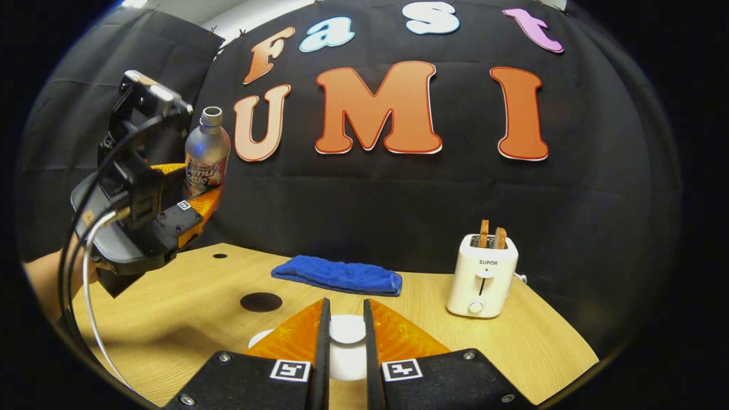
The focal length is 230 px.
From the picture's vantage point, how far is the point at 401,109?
56.0cm

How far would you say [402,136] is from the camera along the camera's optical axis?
573 mm

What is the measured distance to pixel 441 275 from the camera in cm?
62.5

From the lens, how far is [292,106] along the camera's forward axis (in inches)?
26.84

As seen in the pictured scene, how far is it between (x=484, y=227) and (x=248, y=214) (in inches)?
31.01

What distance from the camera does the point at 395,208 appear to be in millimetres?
622

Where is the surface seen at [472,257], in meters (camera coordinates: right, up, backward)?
(0.199, -0.108, -0.369)

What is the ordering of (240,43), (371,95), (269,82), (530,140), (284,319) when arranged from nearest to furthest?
(284,319) → (530,140) → (371,95) → (269,82) → (240,43)

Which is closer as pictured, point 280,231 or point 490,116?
point 490,116

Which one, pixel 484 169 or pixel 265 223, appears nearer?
pixel 484 169

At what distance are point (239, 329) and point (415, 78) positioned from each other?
78.7 cm

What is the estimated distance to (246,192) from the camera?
780 millimetres

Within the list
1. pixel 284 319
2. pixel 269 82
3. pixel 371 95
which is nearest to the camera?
pixel 284 319

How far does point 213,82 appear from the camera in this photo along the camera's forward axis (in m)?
0.846

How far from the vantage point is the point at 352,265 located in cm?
65.0

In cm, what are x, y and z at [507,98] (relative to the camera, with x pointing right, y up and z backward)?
(37.8, 30.4, -43.3)

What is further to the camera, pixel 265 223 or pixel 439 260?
pixel 265 223

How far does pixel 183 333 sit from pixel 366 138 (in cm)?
68.7

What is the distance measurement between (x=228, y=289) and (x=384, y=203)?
1.635 feet

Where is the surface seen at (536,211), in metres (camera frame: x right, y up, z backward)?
(0.458, -0.022, -0.469)

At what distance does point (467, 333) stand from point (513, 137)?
50.5 cm

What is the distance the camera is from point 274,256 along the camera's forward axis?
0.756 meters

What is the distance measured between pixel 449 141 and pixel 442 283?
42.9 cm
